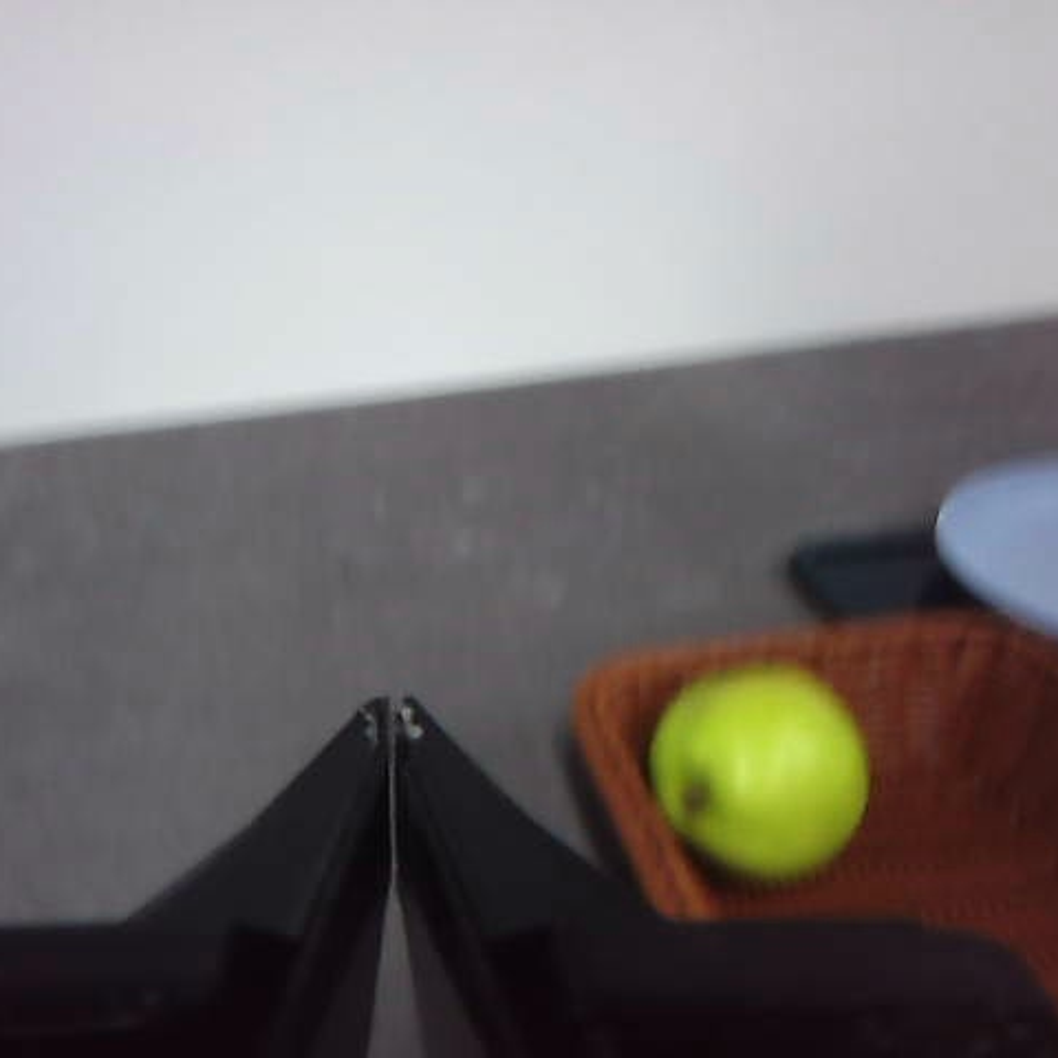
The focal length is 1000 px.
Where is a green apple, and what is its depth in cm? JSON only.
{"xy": [759, 761], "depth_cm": 34.1}
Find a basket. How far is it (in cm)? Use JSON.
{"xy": [964, 699], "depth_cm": 41.8}
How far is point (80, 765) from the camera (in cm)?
48.4
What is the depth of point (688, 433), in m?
0.74
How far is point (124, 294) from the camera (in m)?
0.79
